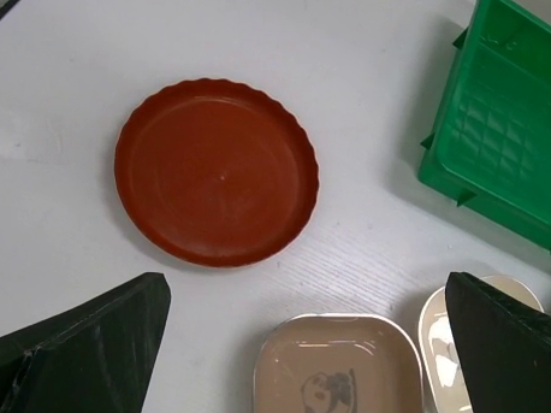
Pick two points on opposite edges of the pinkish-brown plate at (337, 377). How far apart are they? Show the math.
Physical span ~ 13.8 cm
Opposite edges: (254, 412), (422, 412)
Apparent span = 422 - 254 = 168 px
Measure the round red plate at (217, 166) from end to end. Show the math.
Physical span ~ 17.2 cm
Opposite edges: (116, 173), (317, 173)
Apparent span = 317 - 116 = 201 px
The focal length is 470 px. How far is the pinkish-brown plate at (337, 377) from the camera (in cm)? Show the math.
Depth = focal length * physical span / apparent span = 470 * 13.8 / 168 = 38.6 cm
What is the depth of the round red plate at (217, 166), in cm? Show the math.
Depth = focal length * physical span / apparent span = 470 * 17.2 / 201 = 40.2 cm
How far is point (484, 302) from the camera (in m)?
0.12
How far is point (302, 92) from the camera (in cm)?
46.9
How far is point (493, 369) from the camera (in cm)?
11.2
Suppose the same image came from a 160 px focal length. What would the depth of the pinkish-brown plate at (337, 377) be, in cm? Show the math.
Depth = focal length * physical span / apparent span = 160 * 13.8 / 168 = 13.1 cm
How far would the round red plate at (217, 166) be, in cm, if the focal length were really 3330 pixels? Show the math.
Depth = focal length * physical span / apparent span = 3330 * 17.2 / 201 = 285.0 cm
